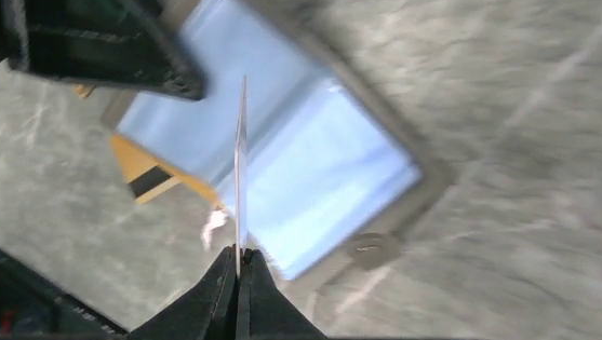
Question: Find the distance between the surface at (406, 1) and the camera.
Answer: As far as I can tell, the surface at (406, 1) is 22.6 centimetres from the camera.

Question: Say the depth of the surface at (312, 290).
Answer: The scene depth at the surface at (312, 290) is 27.7 centimetres.

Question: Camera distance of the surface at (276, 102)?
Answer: Seen from the camera, the surface at (276, 102) lies at a depth of 23.3 centimetres.

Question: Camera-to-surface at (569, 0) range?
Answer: Relative to the camera, the surface at (569, 0) sits at a depth of 19.9 centimetres.

